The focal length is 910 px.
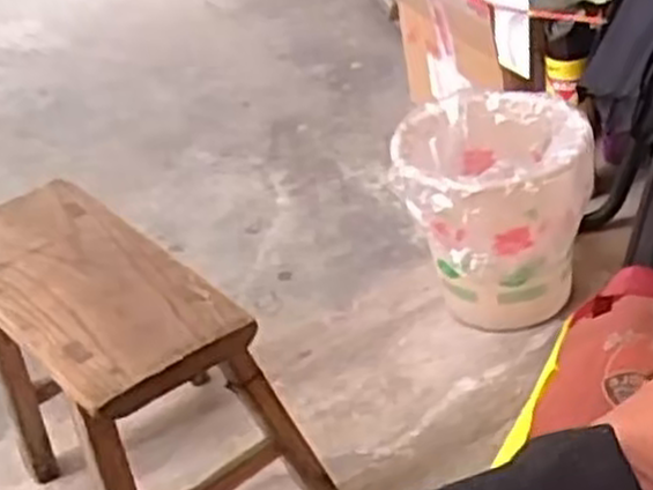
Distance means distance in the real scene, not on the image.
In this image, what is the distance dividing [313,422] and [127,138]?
727 millimetres

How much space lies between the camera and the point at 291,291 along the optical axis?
1249mm

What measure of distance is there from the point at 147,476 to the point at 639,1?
0.756 meters

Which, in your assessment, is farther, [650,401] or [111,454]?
[111,454]

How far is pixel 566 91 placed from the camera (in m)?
1.154

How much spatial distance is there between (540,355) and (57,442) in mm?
550

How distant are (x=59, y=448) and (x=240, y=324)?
0.421m

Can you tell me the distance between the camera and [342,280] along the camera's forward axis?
1242mm

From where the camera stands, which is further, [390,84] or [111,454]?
[390,84]

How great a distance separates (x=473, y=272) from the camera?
1005 millimetres

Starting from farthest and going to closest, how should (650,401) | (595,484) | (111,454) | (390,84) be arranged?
1. (390,84)
2. (111,454)
3. (650,401)
4. (595,484)

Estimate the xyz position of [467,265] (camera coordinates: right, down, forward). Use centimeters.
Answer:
(15.8, 2.2, 100.6)

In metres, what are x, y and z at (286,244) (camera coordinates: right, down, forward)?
(-0.050, 0.001, 1.323)

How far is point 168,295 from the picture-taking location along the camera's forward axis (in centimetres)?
80.7

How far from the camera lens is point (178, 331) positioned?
76.9 centimetres

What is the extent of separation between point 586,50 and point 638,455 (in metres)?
0.923

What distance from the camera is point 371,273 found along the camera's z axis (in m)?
1.233

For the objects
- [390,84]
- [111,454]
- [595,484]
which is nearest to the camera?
[595,484]

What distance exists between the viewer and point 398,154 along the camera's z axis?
1053 millimetres

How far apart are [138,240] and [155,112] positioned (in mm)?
781

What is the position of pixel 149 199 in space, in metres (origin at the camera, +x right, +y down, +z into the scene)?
(-0.254, -0.066, 1.469)

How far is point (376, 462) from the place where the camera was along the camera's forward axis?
99.5 cm
